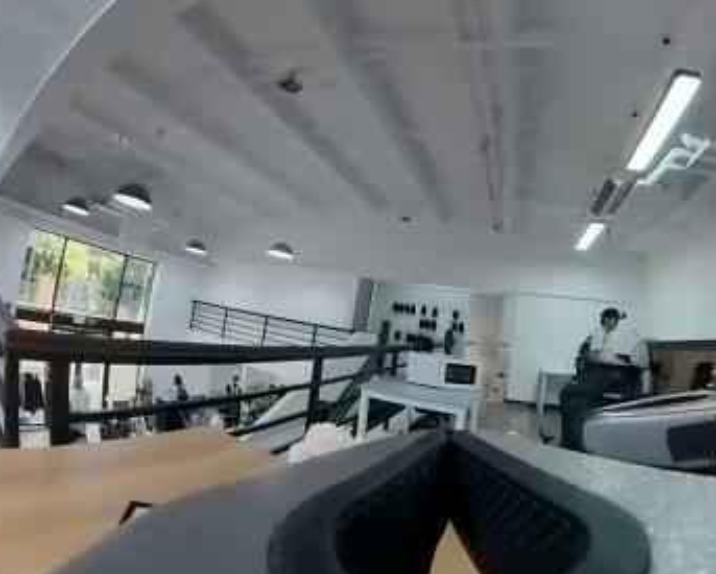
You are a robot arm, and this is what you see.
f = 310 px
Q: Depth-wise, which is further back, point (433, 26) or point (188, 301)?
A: point (188, 301)
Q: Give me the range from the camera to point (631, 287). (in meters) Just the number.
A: 4.52
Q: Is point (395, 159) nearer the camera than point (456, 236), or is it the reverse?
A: point (395, 159)
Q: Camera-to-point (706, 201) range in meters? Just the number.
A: 2.41
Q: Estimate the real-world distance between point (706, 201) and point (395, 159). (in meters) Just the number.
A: 4.51
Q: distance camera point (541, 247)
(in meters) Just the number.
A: 5.35
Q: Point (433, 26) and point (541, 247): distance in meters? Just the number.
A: 4.64
